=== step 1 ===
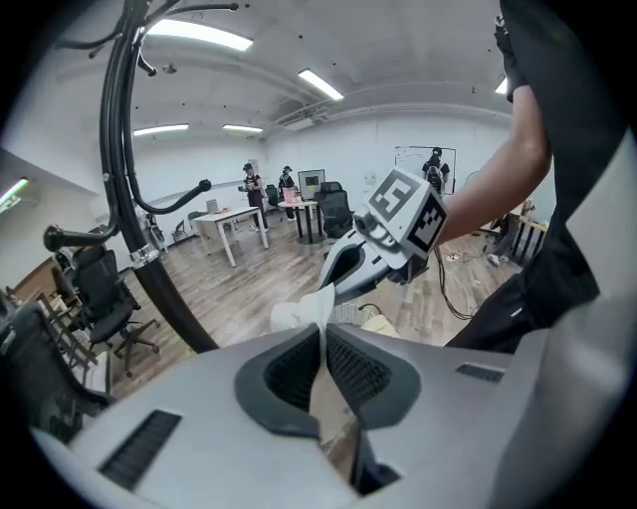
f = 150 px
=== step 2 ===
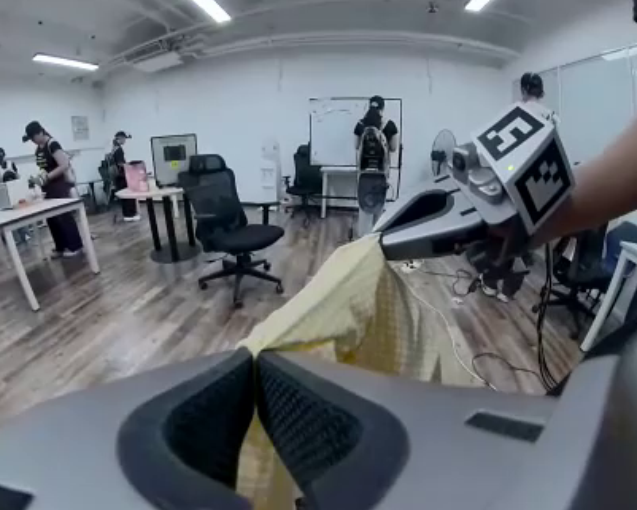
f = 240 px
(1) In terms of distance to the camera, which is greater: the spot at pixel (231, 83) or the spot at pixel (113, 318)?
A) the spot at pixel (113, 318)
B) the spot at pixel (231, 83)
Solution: B)
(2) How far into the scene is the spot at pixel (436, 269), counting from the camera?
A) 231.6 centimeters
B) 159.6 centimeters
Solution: A)
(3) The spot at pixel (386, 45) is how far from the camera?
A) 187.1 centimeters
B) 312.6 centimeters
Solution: B)
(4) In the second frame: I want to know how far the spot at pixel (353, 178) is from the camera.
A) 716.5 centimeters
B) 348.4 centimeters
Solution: B)
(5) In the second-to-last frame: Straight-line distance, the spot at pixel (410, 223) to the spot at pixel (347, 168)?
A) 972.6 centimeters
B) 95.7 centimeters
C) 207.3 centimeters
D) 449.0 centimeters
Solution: D)
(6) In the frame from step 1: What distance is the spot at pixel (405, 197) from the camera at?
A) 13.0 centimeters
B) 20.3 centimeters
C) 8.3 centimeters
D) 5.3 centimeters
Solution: A)
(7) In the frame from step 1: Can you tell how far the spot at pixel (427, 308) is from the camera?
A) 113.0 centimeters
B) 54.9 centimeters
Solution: A)
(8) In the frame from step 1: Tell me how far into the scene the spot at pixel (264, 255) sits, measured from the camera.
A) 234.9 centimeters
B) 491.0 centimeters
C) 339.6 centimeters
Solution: A)
